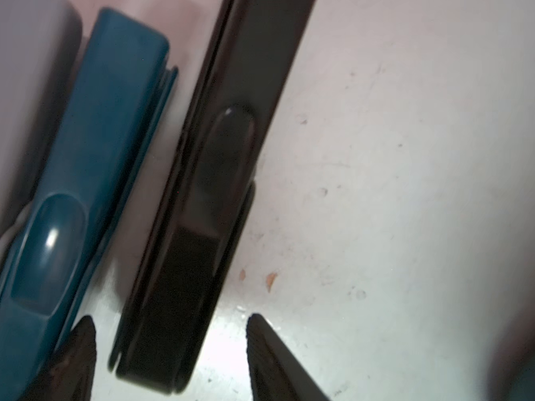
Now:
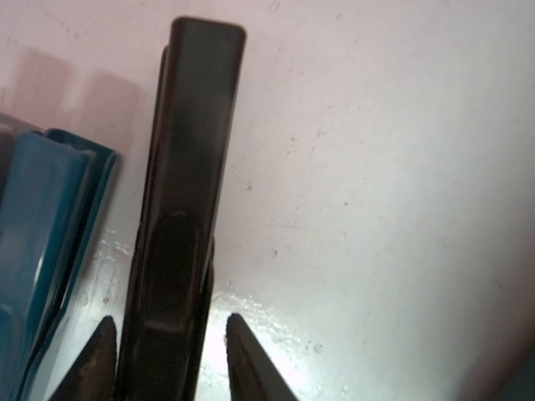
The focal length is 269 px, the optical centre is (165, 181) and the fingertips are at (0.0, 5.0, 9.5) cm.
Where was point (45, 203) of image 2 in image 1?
[122, 85]
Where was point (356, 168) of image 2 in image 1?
[413, 109]
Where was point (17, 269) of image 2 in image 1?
[85, 158]
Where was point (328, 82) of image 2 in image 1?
[391, 17]
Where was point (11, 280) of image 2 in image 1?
[77, 170]
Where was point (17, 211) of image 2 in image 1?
[92, 92]
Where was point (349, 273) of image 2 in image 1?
[397, 218]
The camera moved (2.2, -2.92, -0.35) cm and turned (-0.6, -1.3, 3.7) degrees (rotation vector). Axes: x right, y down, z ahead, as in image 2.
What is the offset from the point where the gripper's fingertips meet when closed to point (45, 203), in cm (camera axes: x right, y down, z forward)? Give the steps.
Same point in image 1: (122, 85)
Lens distortion: small
With the camera's turn undone = (122, 85) rotated by (0.6, 1.3, -3.7) degrees = (122, 85)
Disparity in y = 85 - 203 = -118 px
Pixels from centre = 85 - 181 = -96 px
Depth = (focal length · move down - pixels from centre · move ahead) / disparity = (269 · (-2.92) - (-96) · (-0.35)) / (-118) = (-785.48 - 33.6) / (-118) = -819.08 / (-118) = 6.9 cm
Right of the camera = (x - centre x) · depth / focal length = (45 - 165) · 6.9 / 269 = -3.1 cm
Down from the camera = (y - centre y) · depth / focal length = (203 - 181) · 6.9 / 269 = 0.6 cm
Offset = (right, down, depth) - fingertips = (-3.1, 0.6, 6.9) - (0.0, 5.0, 9.5) = (-3.1, -4.4, -2.6) cm
Between the fingers? no
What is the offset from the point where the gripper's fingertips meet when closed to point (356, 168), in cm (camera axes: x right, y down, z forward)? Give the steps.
Same point in image 1: (413, 109)
Lens distortion: small
With the camera's turn undone = (413, 109) rotated by (0.6, 1.3, -3.7) degrees = (420, 88)
Disparity in y = 88 - 168 = -80 px
Pixels from centre = 88 - 181 = -93 px
Depth = (focal length · move down - pixels from centre · move ahead) / disparity = (269 · (-2.92) - (-93) · (-0.35)) / (-80) = (-785.48 - 32.55) / (-80) = -818.03 / (-80) = 10.2 cm
Right of the camera = (x - centre x) · depth / focal length = (356 - 165) · 10.2 / 269 = 7.2 cm
Down from the camera = (y - centre y) · depth / focal length = (168 - 181) · 10.2 / 269 = -0.5 cm
Offset = (right, down, depth) - fingertips = (7.2, -0.5, 10.2) - (0.0, 5.0, 9.5) = (7.2, -5.5, 0.7) cm
Between the fingers? no
